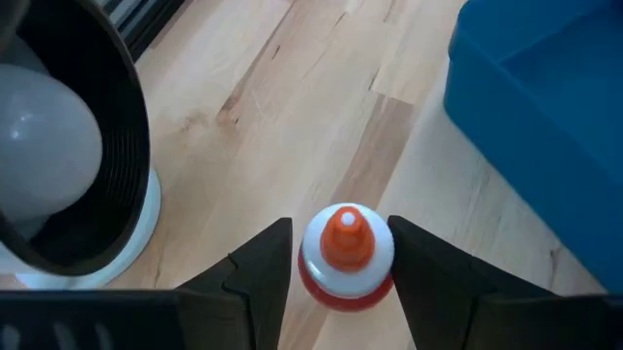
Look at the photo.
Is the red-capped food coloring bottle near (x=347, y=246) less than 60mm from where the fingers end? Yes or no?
yes
